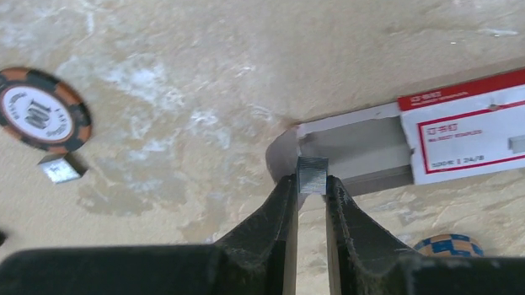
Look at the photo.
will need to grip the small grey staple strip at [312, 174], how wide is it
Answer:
~0.5in
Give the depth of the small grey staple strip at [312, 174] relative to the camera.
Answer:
~5.8in
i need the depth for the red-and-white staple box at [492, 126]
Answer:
~5.2in
